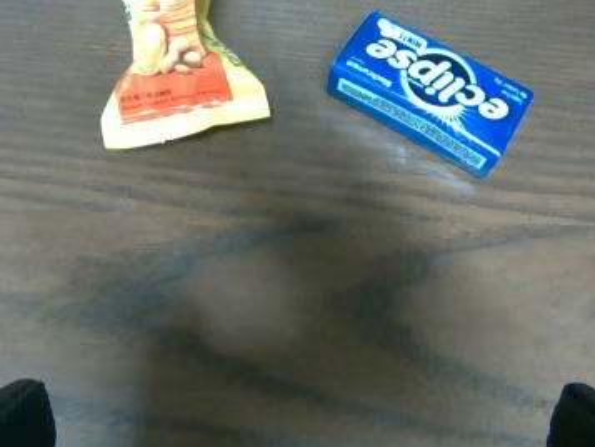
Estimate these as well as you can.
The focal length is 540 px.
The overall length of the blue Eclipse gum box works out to 7.5 cm.
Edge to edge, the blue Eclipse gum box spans 3.9 cm.
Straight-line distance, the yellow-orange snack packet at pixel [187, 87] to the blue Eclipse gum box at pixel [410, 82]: 8.8 cm.
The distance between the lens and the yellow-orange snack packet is 21.0 cm.
